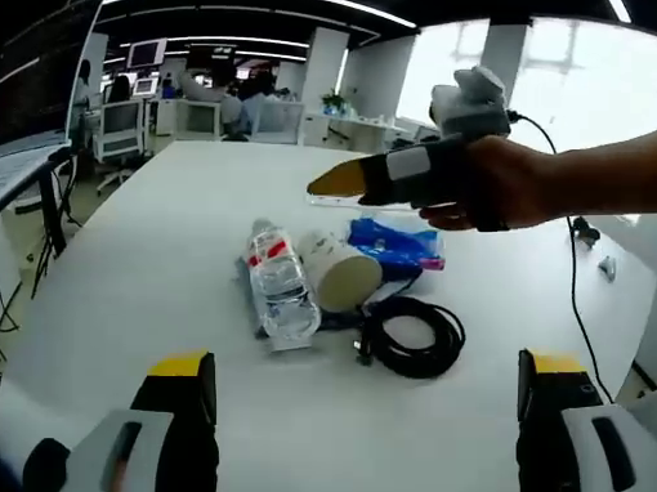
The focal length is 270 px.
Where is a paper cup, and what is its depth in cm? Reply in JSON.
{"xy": [345, 276], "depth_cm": 25.7}
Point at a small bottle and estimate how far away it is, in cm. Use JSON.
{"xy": [287, 309], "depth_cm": 23.9}
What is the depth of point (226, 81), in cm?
239.4
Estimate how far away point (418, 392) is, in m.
0.218
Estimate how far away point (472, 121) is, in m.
0.204
